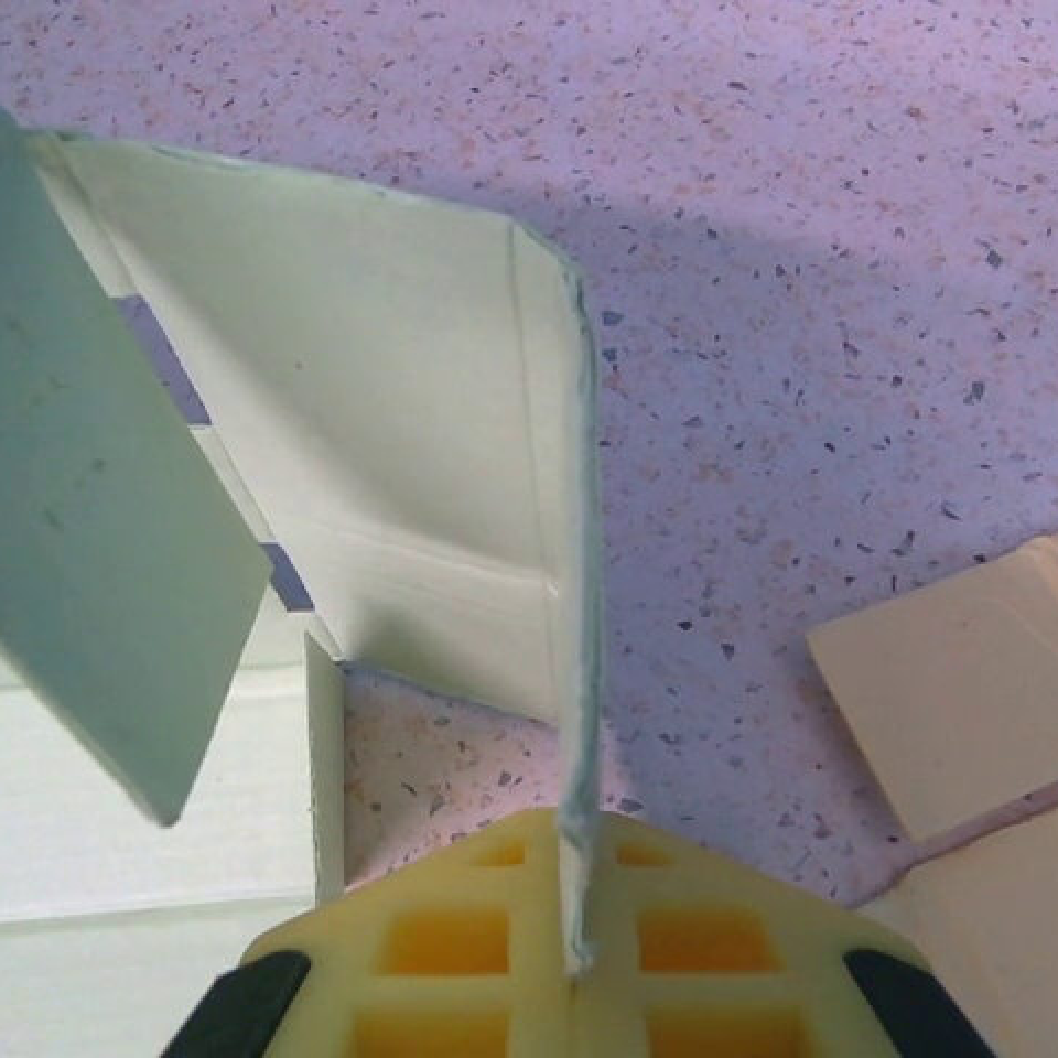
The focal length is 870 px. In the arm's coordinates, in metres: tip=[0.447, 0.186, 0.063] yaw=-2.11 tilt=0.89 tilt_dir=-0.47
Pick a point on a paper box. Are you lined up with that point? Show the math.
Paper box: pixel (384, 347)
Spot straight below the gripper: (599, 880)
Gap right in the image: about -0.017 m
Gap up in the image: about 0.050 m
Image right, in the arm's axes = (cos(yaw), sin(yaw)) = (cos(-2.11), sin(-2.11)) = (-0.513, -0.858)
Image up, in the arm's axes = (-sin(yaw), cos(yaw)) = (0.858, -0.513)
Move = gap right * image right + gap up * image up = -0.017 * (-0.513, -0.858) + 0.050 * (0.858, -0.513) = (0.052, -0.011) m
Goal = tip + move = (0.447, 0.186) + (0.052, -0.011) = (0.499, 0.175) m
Distance to move = sqrt(0.052^2 + (-0.011)^2) = 0.053 m
Lined up (within 0.02 m)? 0.053 >= 0.02, so no
